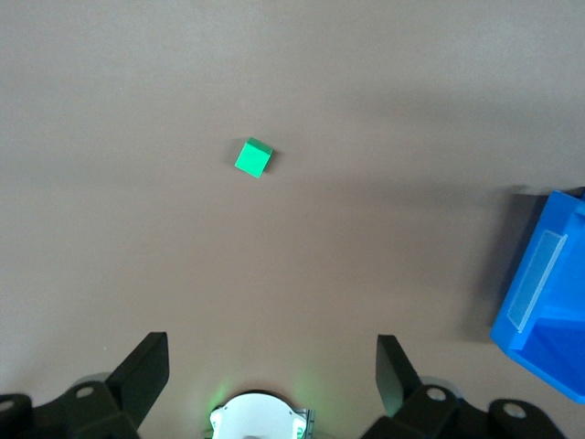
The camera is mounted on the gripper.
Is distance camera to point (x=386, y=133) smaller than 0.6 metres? Yes
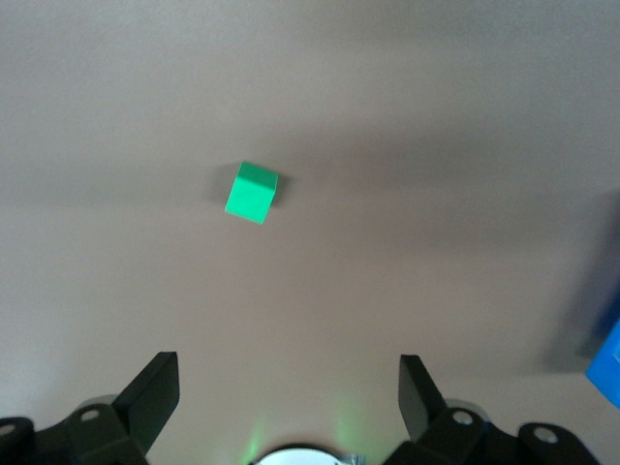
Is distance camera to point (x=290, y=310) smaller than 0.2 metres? No
